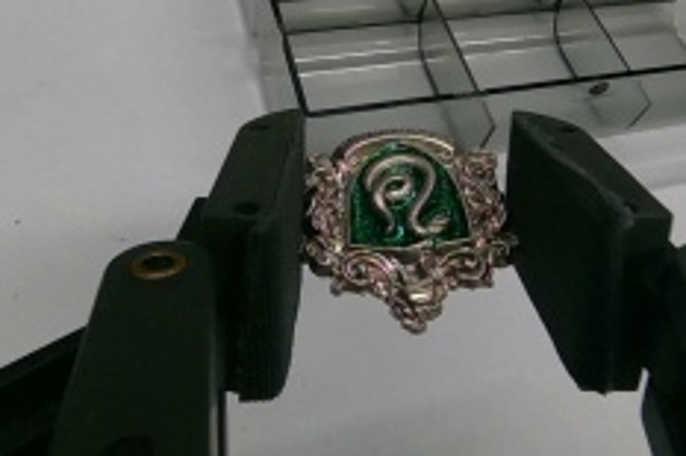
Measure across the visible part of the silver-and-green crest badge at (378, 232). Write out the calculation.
Actual span ≈ 3.1 cm
Opposite edges: (310, 232), (501, 232)
Span in pixels = 501 − 310 = 191 px
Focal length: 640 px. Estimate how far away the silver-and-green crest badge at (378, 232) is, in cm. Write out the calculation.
Distance = focal length × actual span ÷ span in pixels = 640 × 3.1 ÷ 191 = 10.4 cm
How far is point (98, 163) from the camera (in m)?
0.20
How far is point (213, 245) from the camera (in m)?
0.08
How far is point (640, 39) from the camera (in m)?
0.27
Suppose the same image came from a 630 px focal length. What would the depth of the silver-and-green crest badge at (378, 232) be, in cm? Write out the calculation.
Distance = focal length × actual span ÷ span in pixels = 630 × 3.1 ÷ 191 = 10.2 cm
